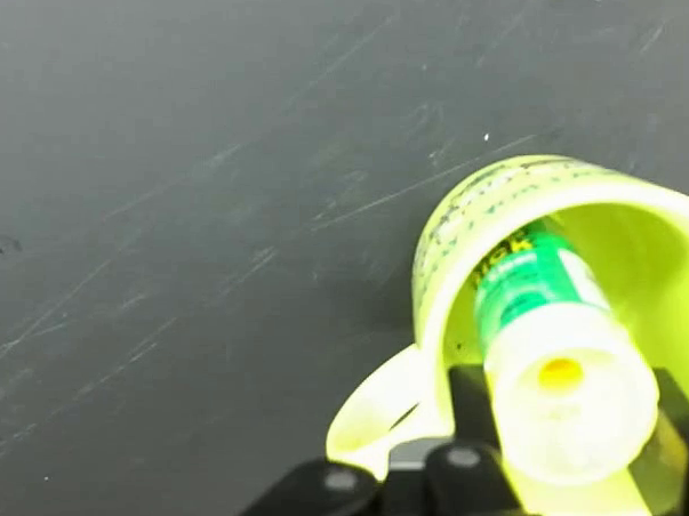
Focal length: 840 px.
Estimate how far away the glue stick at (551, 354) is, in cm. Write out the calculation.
Actual span ≈ 2.8 cm
Edges: (486, 371), (629, 335)
Span in the image = √((629 − 486)² + (371 − 335)²) = 147 px
Distance = focal length × actual span ÷ span in the image = 840 × 2.8 ÷ 147 = 16.0 cm
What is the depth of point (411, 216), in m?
0.283
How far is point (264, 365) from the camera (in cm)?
29.6
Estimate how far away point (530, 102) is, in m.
0.273
